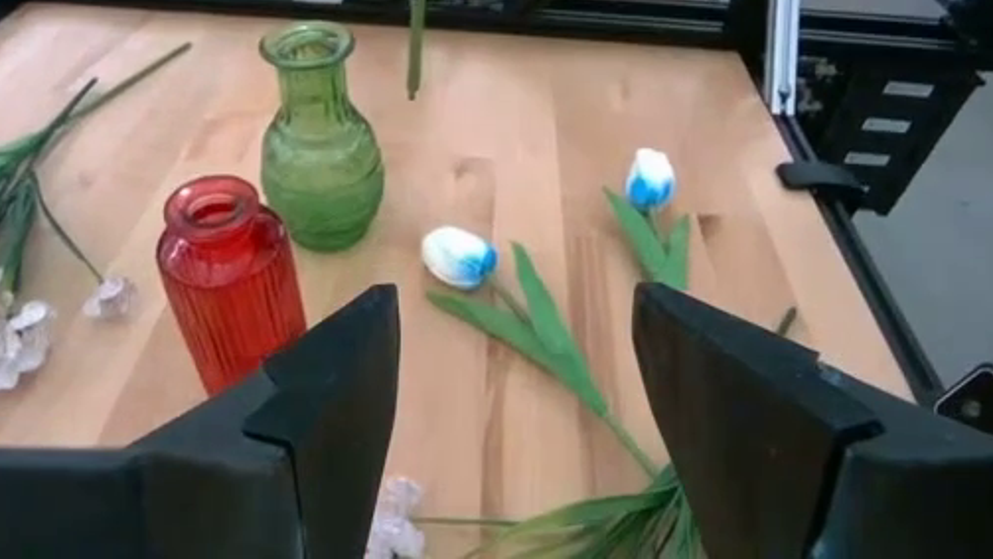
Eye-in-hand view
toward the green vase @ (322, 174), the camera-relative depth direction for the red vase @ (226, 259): farther
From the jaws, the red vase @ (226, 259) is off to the left as seen in the photo.
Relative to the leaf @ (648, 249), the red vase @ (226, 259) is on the left in the image.
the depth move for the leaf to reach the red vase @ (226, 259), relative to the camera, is closer
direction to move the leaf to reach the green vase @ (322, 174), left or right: left
